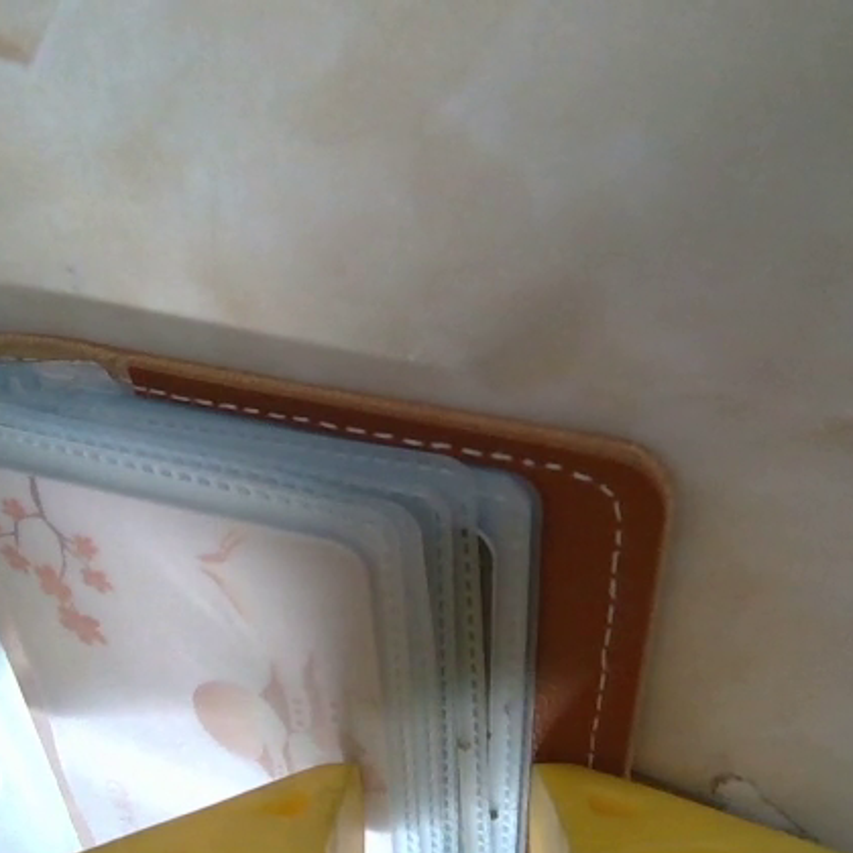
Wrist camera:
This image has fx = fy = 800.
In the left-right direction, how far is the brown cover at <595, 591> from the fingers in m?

0.013m to the right

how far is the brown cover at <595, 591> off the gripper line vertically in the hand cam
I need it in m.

0.032m up

